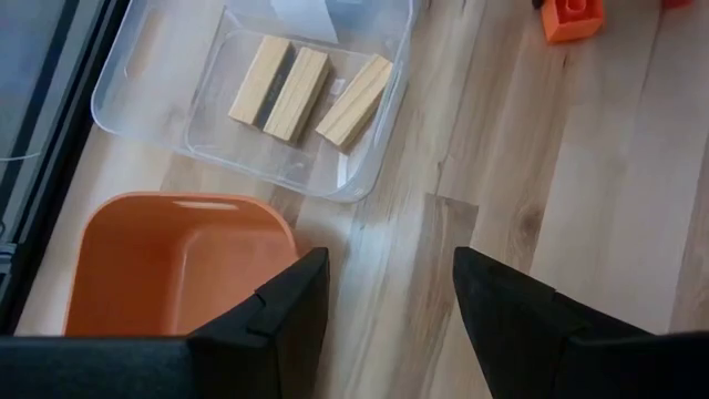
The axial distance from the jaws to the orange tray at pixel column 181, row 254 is 164 mm.
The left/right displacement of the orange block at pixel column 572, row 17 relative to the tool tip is 141 mm right.
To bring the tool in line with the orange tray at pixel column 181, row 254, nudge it left.
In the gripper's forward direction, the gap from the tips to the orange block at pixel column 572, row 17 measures 185 mm.
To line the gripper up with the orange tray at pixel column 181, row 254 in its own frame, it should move 155 mm left and 84 mm down.
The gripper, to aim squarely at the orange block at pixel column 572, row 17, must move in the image up.
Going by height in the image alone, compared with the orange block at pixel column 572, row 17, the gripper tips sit lower.
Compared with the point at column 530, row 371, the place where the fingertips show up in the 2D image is higher.
